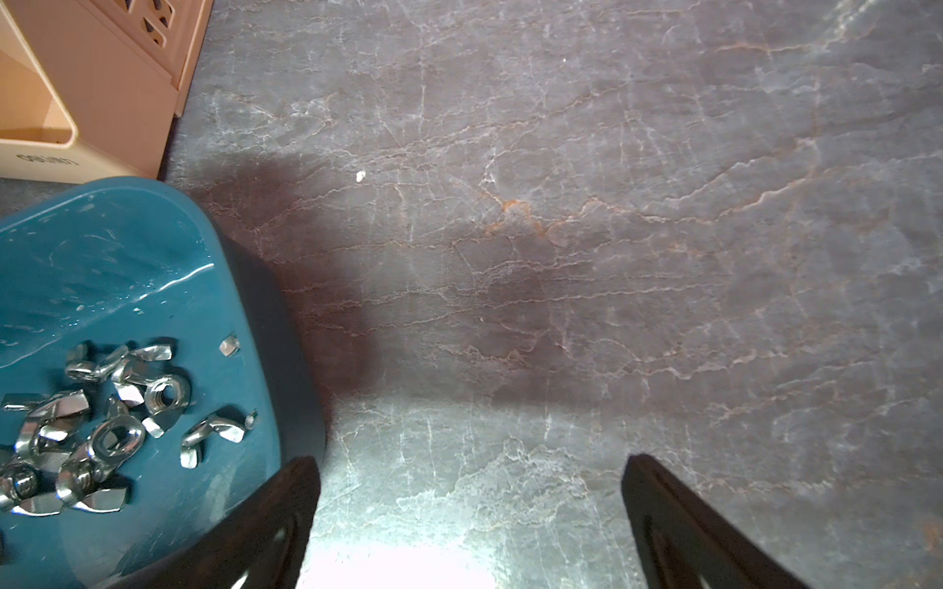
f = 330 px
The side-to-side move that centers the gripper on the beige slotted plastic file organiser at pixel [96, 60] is 18.8 centimetres left.
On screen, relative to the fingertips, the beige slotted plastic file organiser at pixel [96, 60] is higher.
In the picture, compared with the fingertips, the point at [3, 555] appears lower.
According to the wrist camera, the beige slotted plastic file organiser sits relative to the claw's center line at 11.0 centimetres up.
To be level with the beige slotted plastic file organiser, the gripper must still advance 13.2 centimetres.
